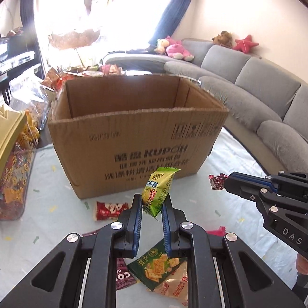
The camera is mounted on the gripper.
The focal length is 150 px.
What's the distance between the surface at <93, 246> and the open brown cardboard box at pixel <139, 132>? around 4.7 in
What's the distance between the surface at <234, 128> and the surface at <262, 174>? around 28.4 in
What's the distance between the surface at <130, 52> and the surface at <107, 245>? around 82.3 in
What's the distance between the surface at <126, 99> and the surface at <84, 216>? around 8.7 in
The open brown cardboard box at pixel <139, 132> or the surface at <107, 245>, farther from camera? the open brown cardboard box at pixel <139, 132>
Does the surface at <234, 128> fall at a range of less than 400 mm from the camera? no
